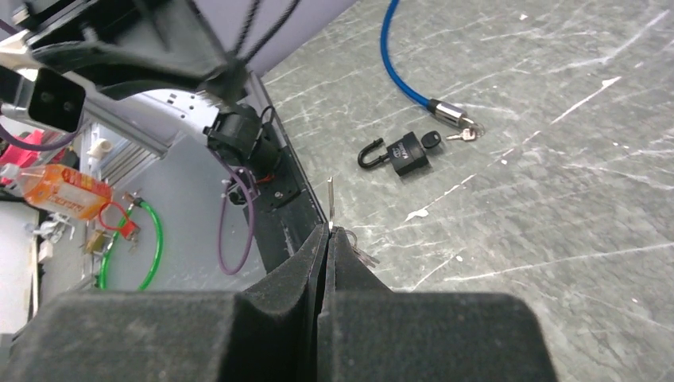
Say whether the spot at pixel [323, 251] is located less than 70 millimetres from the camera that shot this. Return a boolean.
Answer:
False
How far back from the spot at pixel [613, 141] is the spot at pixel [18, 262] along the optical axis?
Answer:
2031 millimetres
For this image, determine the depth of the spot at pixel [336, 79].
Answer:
674 millimetres
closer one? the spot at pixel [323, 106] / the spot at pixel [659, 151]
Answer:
The spot at pixel [659, 151]
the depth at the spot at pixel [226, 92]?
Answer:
224 millimetres
